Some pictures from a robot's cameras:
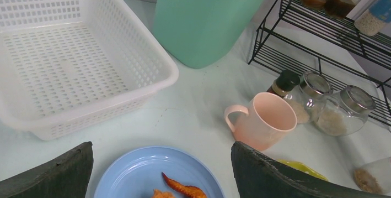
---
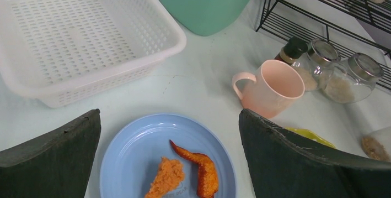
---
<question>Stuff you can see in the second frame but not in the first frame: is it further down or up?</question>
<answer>Down</answer>
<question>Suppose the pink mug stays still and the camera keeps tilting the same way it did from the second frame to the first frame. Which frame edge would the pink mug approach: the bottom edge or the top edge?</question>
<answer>The bottom edge</answer>
